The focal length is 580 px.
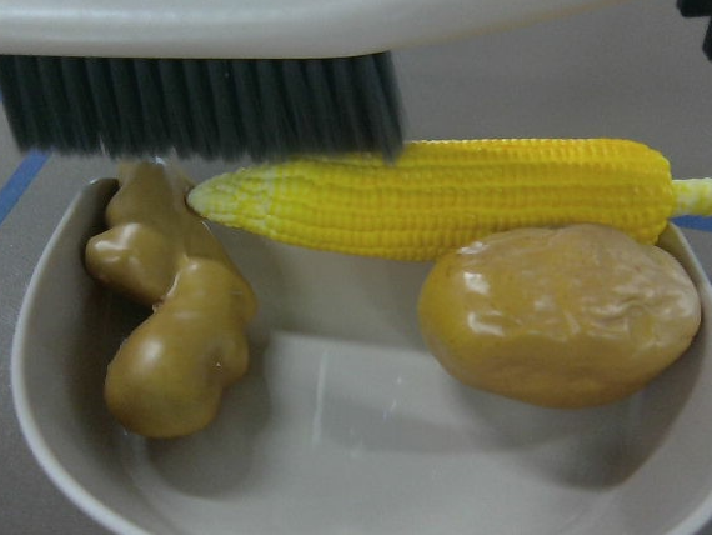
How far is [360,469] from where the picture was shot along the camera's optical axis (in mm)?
196

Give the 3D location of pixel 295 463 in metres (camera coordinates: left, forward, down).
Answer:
(0.021, 0.196, 0.066)

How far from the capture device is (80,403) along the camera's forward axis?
0.628ft

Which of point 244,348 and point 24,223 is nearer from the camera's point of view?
point 244,348

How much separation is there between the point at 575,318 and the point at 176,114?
0.459 ft

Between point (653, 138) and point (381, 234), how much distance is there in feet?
0.63

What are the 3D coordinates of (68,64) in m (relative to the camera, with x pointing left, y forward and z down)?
(0.089, 0.181, -0.063)

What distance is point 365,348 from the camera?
0.22 metres

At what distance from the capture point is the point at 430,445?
202 mm

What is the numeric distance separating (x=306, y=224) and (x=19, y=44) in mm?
99

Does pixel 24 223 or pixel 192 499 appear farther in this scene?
pixel 24 223

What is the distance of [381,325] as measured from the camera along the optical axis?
0.23 meters

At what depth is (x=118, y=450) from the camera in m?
0.20

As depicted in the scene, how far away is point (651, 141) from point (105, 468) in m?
0.30

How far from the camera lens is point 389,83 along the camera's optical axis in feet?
0.61

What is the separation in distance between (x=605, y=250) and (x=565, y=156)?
0.04 metres

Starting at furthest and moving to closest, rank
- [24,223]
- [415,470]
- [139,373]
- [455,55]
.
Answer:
[455,55]
[24,223]
[415,470]
[139,373]

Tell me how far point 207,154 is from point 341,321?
8.1cm

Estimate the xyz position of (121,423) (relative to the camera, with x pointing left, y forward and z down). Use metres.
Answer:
(0.073, 0.182, 0.049)

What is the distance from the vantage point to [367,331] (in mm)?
228

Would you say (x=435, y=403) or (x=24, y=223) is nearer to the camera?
(x=435, y=403)

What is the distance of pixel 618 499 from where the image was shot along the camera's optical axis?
7.48 inches

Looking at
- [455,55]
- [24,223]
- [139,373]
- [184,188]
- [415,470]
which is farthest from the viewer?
[455,55]
